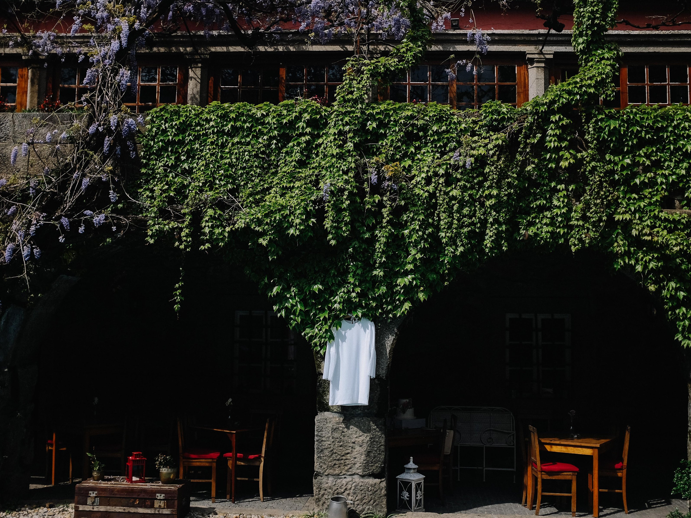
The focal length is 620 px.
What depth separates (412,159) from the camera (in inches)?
248

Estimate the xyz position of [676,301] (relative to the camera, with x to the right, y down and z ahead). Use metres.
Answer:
(3.20, 0.41, 6.00)

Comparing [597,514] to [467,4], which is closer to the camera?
[597,514]

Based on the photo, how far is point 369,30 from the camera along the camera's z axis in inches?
273

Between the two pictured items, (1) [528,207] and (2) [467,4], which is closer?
(1) [528,207]

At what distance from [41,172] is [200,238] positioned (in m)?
1.86

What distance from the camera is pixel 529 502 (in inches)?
259

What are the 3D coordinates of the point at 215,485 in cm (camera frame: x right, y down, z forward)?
(-144, 252, 691)

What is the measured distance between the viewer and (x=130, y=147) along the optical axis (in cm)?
650

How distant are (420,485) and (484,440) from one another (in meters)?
1.91

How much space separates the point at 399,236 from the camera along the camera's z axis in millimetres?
6260

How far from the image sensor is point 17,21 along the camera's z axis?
8.04 meters

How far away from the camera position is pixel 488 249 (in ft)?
20.1

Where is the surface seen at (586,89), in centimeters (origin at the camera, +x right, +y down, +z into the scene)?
(235, -165, 605)

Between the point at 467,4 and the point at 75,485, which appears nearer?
the point at 75,485

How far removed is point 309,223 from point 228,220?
0.86 m

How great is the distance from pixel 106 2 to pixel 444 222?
4391 mm

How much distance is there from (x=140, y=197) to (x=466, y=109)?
349cm

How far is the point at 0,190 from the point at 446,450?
18.3ft

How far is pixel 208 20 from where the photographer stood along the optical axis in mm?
8022

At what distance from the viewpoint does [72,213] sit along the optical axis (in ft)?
21.2
